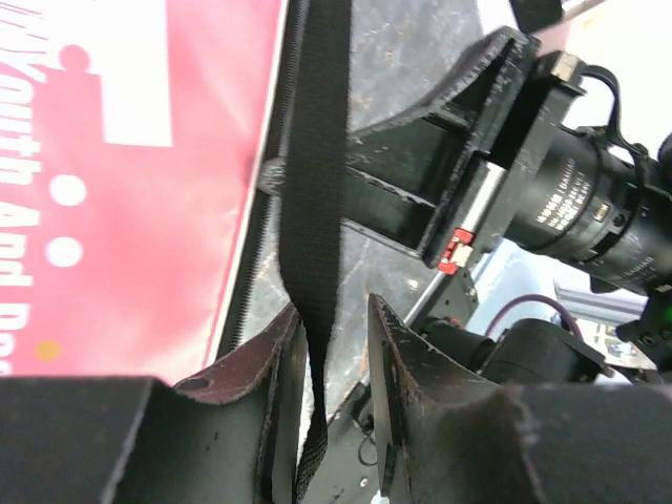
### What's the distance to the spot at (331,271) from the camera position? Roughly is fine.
The spot at (331,271) lies at roughly 0.12 meters from the camera.

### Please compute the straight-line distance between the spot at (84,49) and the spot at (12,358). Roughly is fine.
The spot at (12,358) lies at a distance from the spot at (84,49) of about 0.14 meters.

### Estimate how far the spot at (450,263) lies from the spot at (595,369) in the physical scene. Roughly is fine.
The spot at (595,369) and the spot at (450,263) are 0.22 meters apart.

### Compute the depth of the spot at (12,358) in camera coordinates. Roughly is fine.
The spot at (12,358) sits 0.18 meters from the camera.

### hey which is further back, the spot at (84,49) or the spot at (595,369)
Looking at the spot at (84,49) and the spot at (595,369), the one further back is the spot at (595,369).

